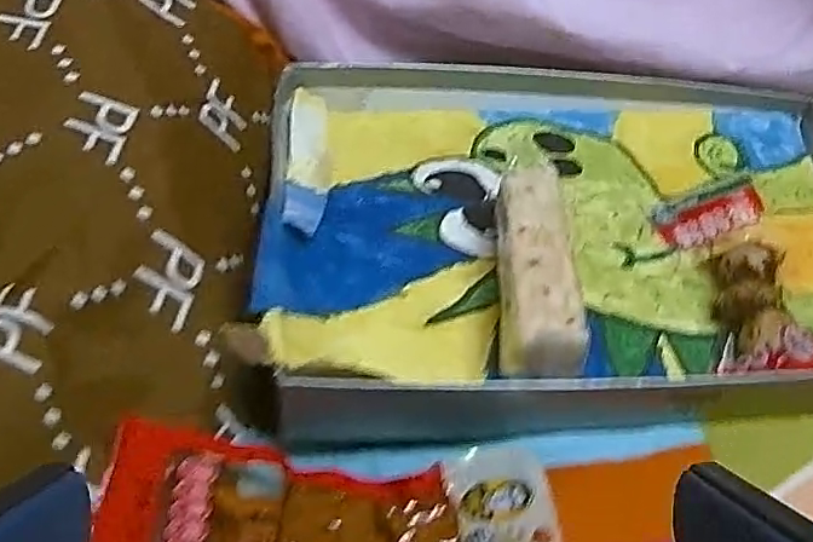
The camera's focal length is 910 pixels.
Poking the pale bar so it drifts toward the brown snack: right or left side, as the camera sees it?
Left
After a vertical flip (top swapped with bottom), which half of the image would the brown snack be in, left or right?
Right
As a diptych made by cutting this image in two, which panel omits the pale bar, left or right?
Left
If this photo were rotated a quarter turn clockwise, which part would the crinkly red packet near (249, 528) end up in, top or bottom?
Top
